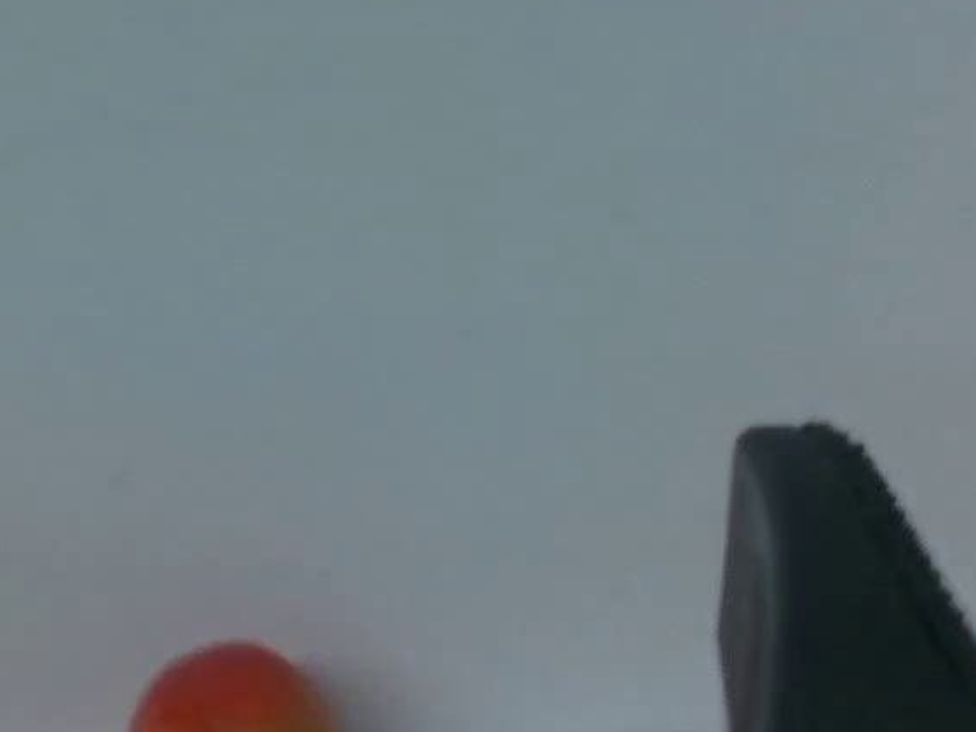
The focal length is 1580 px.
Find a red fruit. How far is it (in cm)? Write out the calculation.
Position in the image: (229, 706)
Edges: (138, 701), (328, 701)
Span in the image = 328 - 138 = 190 px
True span ≈ 7.0 cm
Depth = focal length * true span / span in the image = 1580 * 7.0 / 190 = 58.2 cm
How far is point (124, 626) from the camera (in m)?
0.64
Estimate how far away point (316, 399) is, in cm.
60.7
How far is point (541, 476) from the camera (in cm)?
60.3
